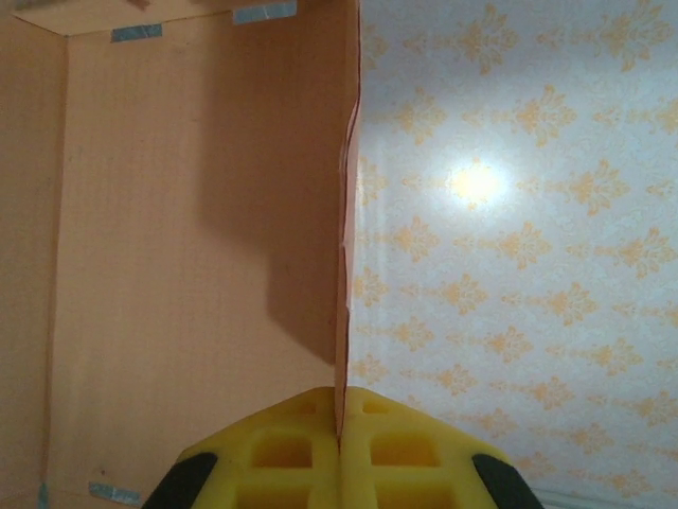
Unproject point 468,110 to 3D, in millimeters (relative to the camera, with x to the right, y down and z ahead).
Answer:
(129, -144, 423)

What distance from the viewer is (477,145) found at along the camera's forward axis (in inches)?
17.15

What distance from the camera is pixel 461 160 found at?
1.465 ft

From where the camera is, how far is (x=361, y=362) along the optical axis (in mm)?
611

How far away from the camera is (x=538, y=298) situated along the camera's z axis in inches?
19.44

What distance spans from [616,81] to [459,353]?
1.182ft

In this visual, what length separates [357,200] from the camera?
1.632ft

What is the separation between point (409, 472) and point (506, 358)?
0.537m

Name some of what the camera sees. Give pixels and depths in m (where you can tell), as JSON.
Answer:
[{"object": "box", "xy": [202, 244]}, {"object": "patterned wallpaper", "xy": [509, 212], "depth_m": 0.458}]

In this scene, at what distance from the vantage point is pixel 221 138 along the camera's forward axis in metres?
0.111

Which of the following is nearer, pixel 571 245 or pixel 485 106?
pixel 485 106

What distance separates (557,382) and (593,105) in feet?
1.135

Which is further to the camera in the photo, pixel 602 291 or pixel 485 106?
pixel 602 291

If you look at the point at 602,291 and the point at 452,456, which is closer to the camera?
the point at 452,456

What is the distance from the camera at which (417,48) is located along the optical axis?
1.342ft

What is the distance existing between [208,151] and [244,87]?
0.019m

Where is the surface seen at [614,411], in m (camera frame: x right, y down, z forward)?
(0.353, 0.209, 0.533)

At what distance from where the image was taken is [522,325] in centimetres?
51.5
